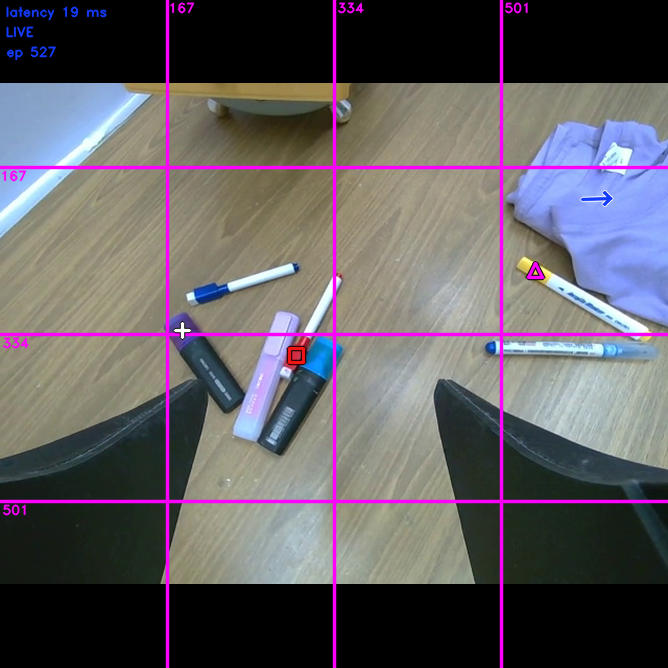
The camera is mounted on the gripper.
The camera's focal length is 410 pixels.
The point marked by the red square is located 8.4 in from the end effector's fingertips.
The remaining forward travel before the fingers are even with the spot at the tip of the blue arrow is 9.9 in.
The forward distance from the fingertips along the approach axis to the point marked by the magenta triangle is 8.0 in.
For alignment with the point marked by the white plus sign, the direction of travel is left.
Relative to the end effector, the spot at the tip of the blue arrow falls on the right.
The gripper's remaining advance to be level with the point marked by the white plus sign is 6.6 in.
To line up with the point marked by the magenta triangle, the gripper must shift right.
